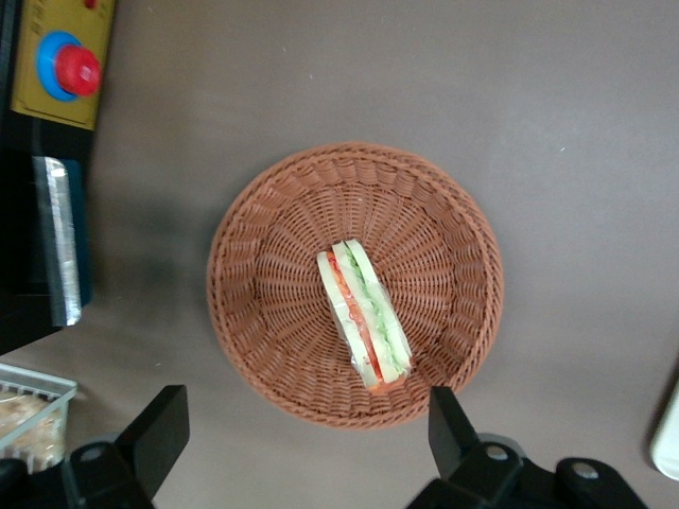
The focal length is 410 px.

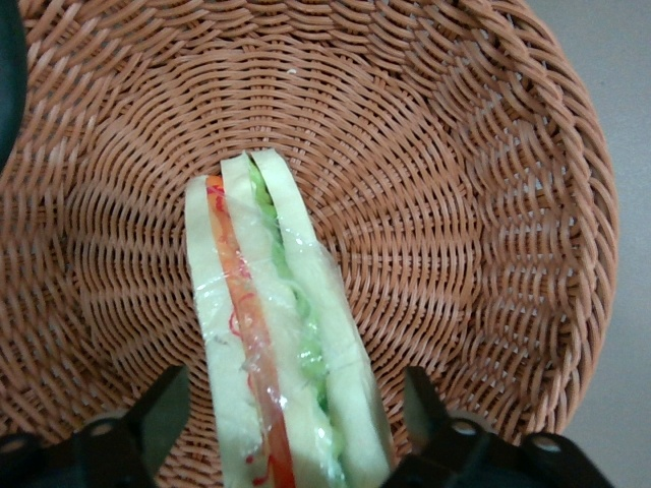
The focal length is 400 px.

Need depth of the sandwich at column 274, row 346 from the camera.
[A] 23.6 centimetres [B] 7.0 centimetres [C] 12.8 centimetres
[C] 12.8 centimetres

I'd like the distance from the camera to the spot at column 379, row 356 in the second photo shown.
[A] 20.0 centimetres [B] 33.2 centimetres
[A] 20.0 centimetres

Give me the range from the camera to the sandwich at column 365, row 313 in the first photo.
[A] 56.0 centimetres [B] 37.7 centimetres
[B] 37.7 centimetres

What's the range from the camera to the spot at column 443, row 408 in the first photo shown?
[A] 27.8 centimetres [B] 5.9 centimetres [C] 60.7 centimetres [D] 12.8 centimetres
[D] 12.8 centimetres

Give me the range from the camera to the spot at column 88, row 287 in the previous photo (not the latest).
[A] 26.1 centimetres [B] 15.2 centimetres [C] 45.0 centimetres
[C] 45.0 centimetres

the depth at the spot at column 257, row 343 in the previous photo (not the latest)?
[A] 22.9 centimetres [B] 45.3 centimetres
[B] 45.3 centimetres

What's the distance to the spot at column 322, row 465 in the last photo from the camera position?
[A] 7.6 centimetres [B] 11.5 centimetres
[B] 11.5 centimetres

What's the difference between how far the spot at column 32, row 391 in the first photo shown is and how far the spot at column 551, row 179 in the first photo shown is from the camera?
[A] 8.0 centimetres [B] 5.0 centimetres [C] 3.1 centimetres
[A] 8.0 centimetres

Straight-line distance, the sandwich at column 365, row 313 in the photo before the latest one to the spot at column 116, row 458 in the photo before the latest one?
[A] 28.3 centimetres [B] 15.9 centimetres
[A] 28.3 centimetres

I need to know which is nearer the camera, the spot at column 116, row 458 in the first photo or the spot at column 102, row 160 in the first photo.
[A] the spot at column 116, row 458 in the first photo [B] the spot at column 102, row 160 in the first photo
[A] the spot at column 116, row 458 in the first photo

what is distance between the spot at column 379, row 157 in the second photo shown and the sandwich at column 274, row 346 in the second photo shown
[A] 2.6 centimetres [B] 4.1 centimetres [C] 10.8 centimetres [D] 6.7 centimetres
[C] 10.8 centimetres

